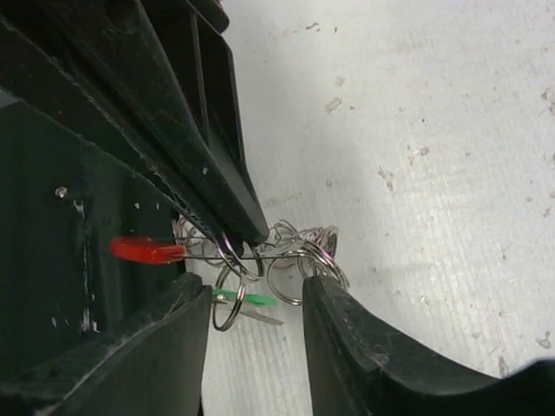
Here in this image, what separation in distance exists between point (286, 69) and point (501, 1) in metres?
0.136

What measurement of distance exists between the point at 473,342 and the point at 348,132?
0.136m

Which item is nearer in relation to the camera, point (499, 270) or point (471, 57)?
point (499, 270)

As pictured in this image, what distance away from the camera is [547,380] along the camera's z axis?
1.31 inches

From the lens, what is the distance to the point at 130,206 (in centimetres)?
31.5

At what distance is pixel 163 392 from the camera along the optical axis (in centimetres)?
8.1

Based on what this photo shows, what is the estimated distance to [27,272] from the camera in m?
0.316

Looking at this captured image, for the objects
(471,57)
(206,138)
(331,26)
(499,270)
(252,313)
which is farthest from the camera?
(331,26)

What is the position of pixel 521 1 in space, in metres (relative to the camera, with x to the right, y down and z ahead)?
(0.146, -0.123, 0.297)

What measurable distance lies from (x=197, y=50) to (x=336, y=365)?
4.62 inches

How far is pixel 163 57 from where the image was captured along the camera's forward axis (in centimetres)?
13.2

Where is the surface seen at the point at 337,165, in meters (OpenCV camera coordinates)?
(0.035, -0.025, 0.291)

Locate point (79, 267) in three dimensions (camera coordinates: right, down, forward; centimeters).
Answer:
(-12.7, 3.8, 30.8)

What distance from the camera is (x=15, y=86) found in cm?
12.9

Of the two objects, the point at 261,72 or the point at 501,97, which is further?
the point at 261,72

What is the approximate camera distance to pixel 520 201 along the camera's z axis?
0.852ft

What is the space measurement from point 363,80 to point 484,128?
7.7cm

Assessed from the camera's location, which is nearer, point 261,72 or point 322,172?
point 322,172

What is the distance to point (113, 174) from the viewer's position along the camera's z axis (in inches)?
12.80

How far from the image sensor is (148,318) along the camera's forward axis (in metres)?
0.103

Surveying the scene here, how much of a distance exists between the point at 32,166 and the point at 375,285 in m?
0.251

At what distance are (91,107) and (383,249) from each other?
0.180 metres

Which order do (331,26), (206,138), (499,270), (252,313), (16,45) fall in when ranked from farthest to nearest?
(331,26), (252,313), (499,270), (206,138), (16,45)
